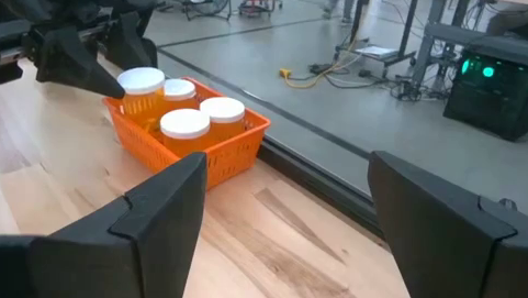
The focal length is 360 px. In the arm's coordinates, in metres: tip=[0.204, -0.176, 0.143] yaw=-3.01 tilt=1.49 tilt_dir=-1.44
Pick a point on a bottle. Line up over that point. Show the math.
Bottle: pixel (183, 122)
Where the gripper would land: below the image
Offset right in the image ≈ -0.067 m
Offset up in the image ≈ 0.200 m
Image right, in the arm's axes = (cos(yaw), sin(yaw)) = (cos(-3.01), sin(-3.01)) = (-0.991, -0.131)
Image up, in the arm's axes = (-sin(yaw), cos(yaw)) = (0.131, -0.991)
Move = offset right × image right + offset up × image up = -0.067 × (-0.991, -0.131) + 0.200 × (0.131, -0.991) = (0.093, -0.189) m
Target = tip + move = (0.204, -0.176) + (0.093, -0.189) = (0.297, -0.365) m
Length of the move = √(0.093² + (-0.189)²) = 0.211 m
Lined up before moving (within 0.02 m)? 0.211 ≥ 0.02, so no
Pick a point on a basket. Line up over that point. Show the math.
Basket: pixel (233, 154)
Where the gripper would land: below the image
Offset right in the image ≈ -0.018 m
Offset up in the image ≈ 0.196 m
Image right, in the arm's axes = (cos(yaw), sin(yaw)) = (cos(-3.01), sin(-3.01)) = (-0.991, -0.131)
Image up, in the arm's axes = (-sin(yaw), cos(yaw)) = (0.131, -0.991)
Move = offset right × image right + offset up × image up = -0.018 × (-0.991, -0.131) + 0.196 × (0.131, -0.991) = (0.044, -0.192) m
Target = tip + move = (0.204, -0.176) + (0.044, -0.192) = (0.248, -0.368) m
Length of the move = √(0.044² + (-0.192)²) = 0.197 m
Lined up before moving (within 0.02 m)? 0.197 ≥ 0.02, so no
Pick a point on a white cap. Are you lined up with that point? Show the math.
White cap: pixel (225, 110)
Where the gripper would land: below the image
Offset right in the image ≈ -0.031 m
Offset up in the image ≈ 0.232 m
Image right, in the arm's axes = (cos(yaw), sin(yaw)) = (cos(-3.01), sin(-3.01)) = (-0.991, -0.131)
Image up, in the arm's axes = (-sin(yaw), cos(yaw)) = (0.131, -0.991)
Move = offset right × image right + offset up × image up = -0.031 × (-0.991, -0.131) + 0.232 × (0.131, -0.991) = (0.061, -0.226) m
Target = tip + move = (0.204, -0.176) + (0.061, -0.226) = (0.265, -0.402) m
Length of the move = √(0.061² + (-0.226)²) = 0.234 m
Lined up (within 0.02 m)? 0.234 ≥ 0.02, so no
